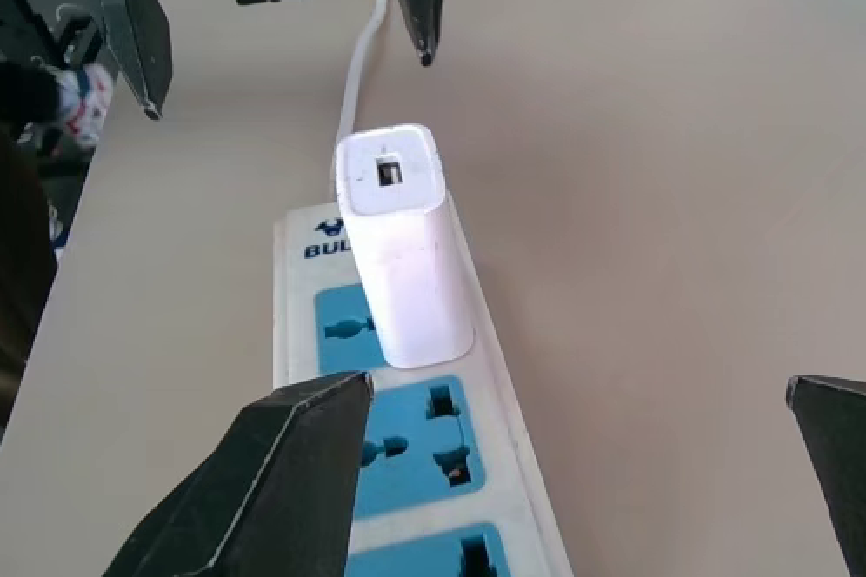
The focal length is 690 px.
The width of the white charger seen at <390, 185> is 23 mm.
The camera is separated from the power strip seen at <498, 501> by 149 mm.
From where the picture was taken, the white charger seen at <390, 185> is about 155 mm away.
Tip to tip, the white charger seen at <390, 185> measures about 59 mm.
